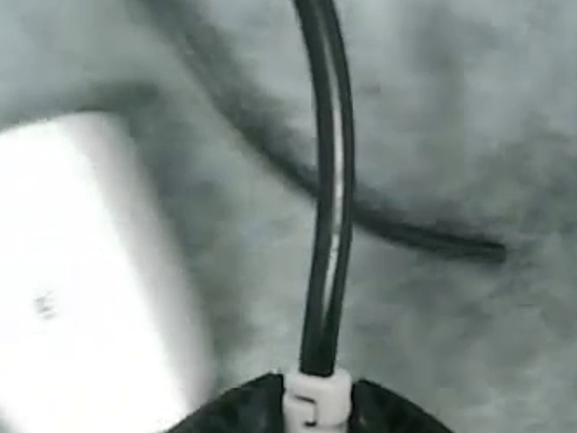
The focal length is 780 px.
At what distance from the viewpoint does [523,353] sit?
13.8cm

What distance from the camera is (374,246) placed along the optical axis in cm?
13.4

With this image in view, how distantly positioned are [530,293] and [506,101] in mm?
34

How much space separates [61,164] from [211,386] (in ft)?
0.16

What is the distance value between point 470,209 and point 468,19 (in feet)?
0.10

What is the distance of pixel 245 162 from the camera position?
132mm

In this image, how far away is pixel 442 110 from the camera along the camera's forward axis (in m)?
0.13

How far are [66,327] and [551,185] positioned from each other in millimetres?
81

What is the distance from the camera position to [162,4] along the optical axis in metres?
0.13

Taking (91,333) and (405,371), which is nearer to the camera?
(91,333)

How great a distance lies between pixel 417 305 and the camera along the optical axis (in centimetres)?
13.7

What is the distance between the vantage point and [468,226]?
0.13 metres

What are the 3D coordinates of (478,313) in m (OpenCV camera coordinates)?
(0.034, 0.017, 0.136)

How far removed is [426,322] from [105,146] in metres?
0.06

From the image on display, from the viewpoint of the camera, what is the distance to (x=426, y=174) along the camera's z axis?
0.13m

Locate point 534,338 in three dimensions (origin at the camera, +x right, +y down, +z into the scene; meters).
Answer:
(0.044, 0.022, 0.137)

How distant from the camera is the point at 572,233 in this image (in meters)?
0.13

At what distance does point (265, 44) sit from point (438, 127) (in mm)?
31

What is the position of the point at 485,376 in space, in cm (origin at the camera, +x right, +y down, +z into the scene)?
(3.6, 2.9, 13.9)
